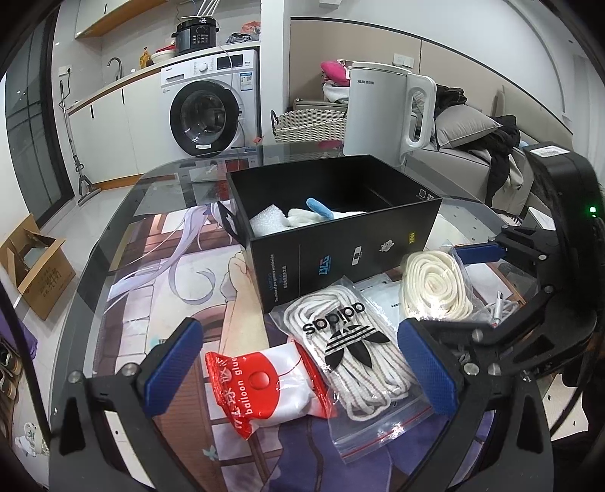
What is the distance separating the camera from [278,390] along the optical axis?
0.115 metres

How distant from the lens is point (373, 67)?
1.065 feet

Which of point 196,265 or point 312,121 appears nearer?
point 196,265

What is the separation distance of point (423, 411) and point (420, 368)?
0.051m

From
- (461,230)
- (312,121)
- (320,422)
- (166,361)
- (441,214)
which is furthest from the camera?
(312,121)

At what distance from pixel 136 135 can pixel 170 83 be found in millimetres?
525

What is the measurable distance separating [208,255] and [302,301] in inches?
4.90

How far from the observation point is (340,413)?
106mm

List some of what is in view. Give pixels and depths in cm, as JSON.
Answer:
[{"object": "white kettle", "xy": [382, 110], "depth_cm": 37.8}, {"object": "printed mat", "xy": [151, 272], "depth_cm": 20.9}, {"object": "red-and-white balloon glue packet", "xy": [264, 390], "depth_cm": 11.4}, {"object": "black open box", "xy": [340, 257], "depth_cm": 17.3}]

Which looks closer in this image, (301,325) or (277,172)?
(301,325)

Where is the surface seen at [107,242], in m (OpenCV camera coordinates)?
(-0.285, -0.014, 0.254)

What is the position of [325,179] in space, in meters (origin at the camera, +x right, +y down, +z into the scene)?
(0.028, -0.084, 0.261)

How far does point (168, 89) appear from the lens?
96.5cm

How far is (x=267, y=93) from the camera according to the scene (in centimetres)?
108.7

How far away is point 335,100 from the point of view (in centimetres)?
126.6

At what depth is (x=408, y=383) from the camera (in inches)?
4.35

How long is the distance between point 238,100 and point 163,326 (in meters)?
1.298

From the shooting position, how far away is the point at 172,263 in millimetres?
220
